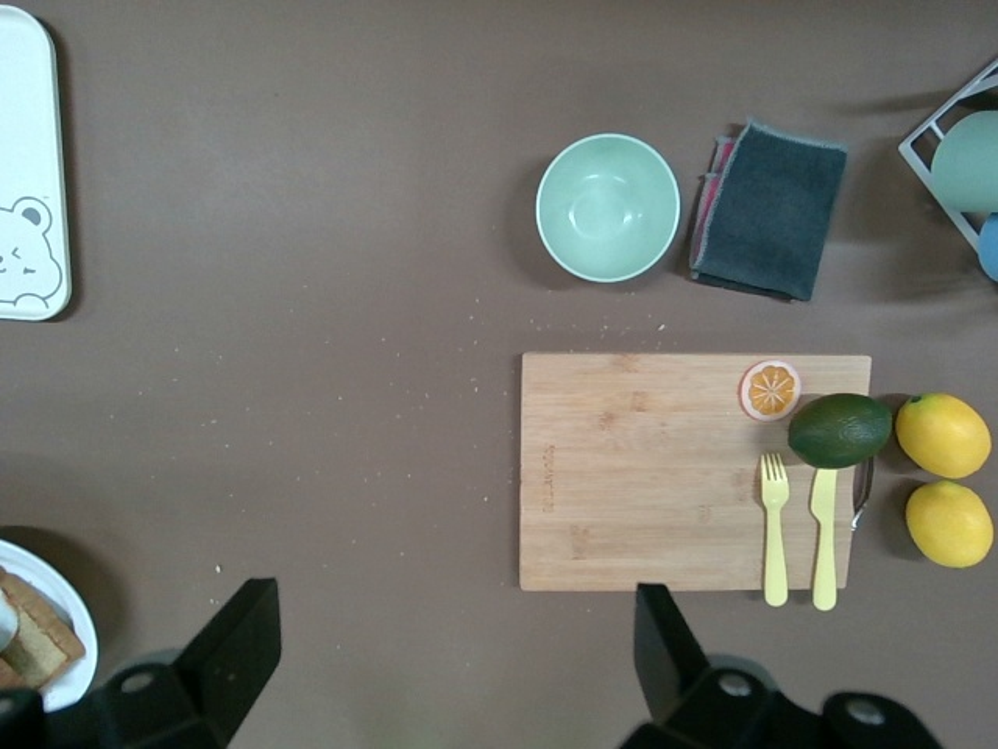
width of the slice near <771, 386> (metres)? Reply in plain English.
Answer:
Width-wise, the slice near <771, 386> comes in at 0.057 m.
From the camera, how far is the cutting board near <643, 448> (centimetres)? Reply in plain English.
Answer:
In camera coordinates, the cutting board near <643, 448> has a depth of 57.4 cm.
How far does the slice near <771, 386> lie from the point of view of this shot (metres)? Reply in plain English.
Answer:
From where the picture was taken, the slice near <771, 386> is about 0.560 m away.
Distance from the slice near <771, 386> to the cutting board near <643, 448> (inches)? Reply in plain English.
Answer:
From the cutting board near <643, 448> to the slice near <771, 386> it is 5.2 in.
